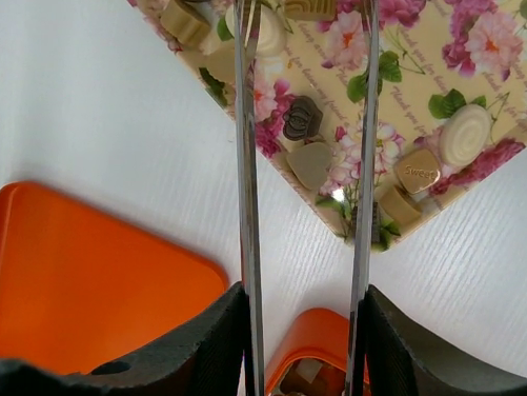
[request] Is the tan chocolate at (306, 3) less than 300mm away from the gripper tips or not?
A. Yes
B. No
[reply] A
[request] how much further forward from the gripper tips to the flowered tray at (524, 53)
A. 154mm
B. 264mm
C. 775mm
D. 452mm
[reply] A
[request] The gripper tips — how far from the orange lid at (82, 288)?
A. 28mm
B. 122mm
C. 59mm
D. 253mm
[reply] D
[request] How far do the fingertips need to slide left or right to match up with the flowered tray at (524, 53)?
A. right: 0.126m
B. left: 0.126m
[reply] A
